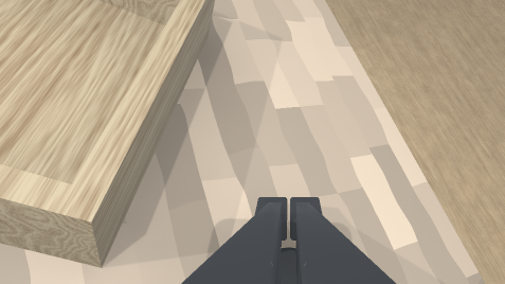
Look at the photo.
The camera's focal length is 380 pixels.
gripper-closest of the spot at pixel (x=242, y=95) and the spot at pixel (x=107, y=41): spot at pixel (x=242, y=95)
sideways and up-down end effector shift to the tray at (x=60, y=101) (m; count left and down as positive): 0.081, -0.037
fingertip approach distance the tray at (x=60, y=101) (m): 0.007
